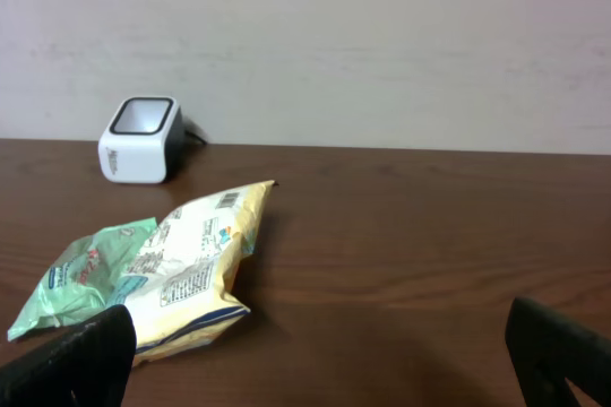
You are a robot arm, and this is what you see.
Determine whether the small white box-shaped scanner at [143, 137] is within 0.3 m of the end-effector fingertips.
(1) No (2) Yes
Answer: (1)
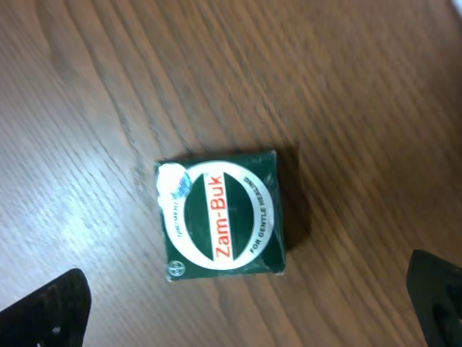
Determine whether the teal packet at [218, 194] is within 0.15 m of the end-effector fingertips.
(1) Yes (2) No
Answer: (1)
